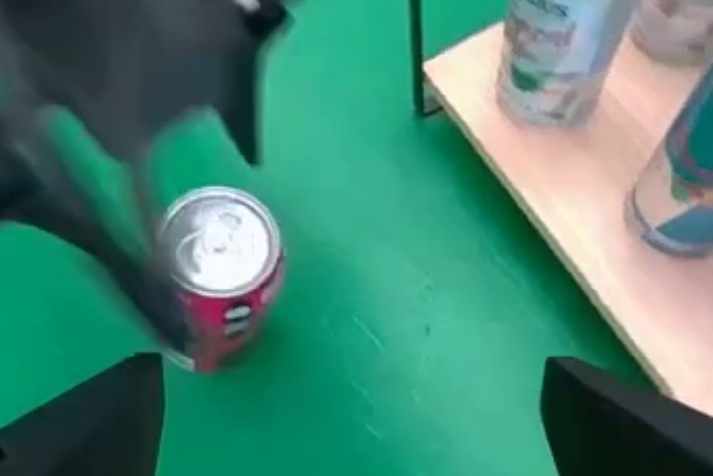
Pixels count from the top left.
- I want a half-size crop that includes the red cola can at (x=223, y=250). Which half do I discard, right or left?
A. right B. left
- A
- When the gripper slides sideways to push the red cola can at (x=223, y=250), which side of the gripper trails, right or left, from the camera's view?
A. right B. left
- A
